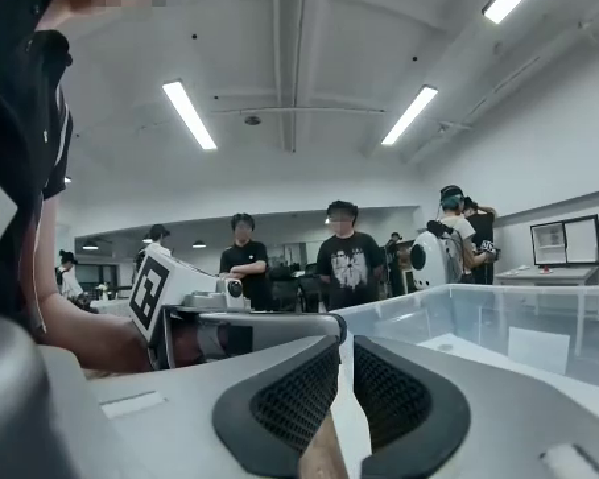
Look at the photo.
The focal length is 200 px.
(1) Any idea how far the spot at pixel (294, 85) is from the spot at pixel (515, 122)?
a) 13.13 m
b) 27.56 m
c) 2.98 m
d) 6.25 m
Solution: c)
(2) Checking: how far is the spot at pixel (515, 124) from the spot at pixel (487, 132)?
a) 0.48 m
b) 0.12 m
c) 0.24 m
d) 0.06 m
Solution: a)
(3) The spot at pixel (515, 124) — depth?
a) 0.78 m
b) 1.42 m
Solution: b)
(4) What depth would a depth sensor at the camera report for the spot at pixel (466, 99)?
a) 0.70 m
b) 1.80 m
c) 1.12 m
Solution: b)
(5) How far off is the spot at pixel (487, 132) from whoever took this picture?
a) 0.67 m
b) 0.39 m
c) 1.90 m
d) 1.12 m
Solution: c)
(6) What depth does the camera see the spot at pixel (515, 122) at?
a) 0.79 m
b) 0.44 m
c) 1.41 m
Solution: c)
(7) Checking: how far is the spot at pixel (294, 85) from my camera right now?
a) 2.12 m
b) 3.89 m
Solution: a)
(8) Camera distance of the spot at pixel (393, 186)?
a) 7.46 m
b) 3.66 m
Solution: b)
